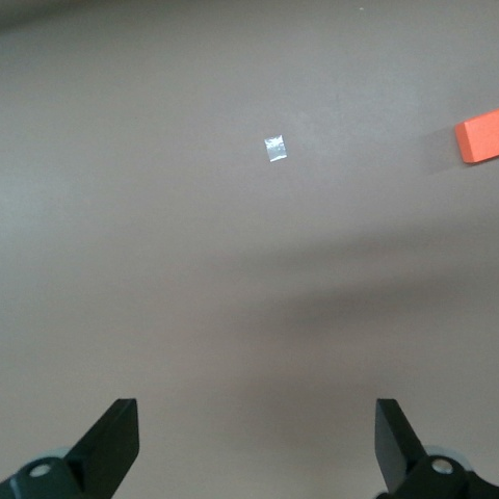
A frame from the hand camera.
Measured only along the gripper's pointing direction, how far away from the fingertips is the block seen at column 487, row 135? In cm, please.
30.7 cm

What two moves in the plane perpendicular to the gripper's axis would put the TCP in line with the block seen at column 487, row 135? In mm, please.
right by 240 mm and up by 171 mm

